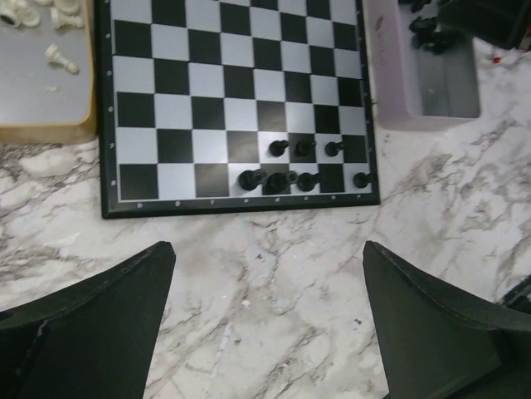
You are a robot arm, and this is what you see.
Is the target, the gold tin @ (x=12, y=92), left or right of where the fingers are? left
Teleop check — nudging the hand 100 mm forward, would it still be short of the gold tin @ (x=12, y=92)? yes
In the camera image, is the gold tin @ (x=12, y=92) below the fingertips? no
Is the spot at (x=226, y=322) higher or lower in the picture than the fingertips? lower
